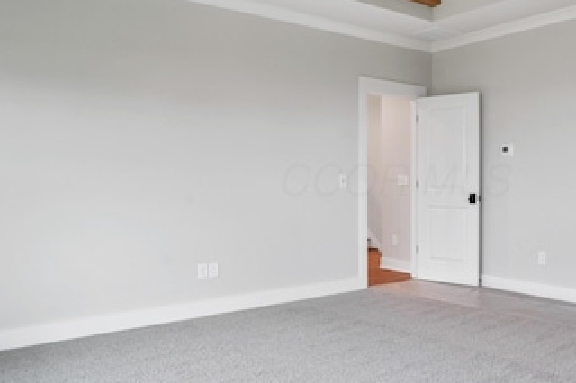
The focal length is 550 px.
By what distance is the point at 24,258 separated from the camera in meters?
4.25

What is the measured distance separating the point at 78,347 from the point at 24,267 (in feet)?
2.23

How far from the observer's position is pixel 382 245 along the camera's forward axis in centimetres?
735

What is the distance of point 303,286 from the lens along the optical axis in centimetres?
542

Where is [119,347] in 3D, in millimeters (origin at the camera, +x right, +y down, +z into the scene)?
(-1107, 1069, 4099)

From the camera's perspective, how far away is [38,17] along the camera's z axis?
14.0 ft

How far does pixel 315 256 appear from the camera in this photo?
18.1 feet

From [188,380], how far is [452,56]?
4.47 meters

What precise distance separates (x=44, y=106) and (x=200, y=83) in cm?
118

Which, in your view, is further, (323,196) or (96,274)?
(323,196)

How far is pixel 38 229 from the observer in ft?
14.1

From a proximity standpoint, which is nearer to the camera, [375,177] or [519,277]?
[519,277]

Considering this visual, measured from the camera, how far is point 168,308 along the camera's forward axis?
4759 millimetres

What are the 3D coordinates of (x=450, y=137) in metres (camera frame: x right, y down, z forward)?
(1.82, -0.60, 5.88)

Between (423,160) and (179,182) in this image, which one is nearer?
(179,182)

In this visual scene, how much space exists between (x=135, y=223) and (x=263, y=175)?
1193mm

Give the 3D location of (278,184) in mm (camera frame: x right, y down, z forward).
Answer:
(-60, -73, 5309)

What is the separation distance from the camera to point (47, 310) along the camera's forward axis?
4337mm

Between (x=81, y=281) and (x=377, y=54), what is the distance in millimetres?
3567

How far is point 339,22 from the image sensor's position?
5.54m

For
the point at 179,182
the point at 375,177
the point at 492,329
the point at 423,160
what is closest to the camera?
the point at 492,329

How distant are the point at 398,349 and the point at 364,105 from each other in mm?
2905

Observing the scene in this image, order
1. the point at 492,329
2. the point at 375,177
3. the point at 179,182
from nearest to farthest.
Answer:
the point at 492,329
the point at 179,182
the point at 375,177
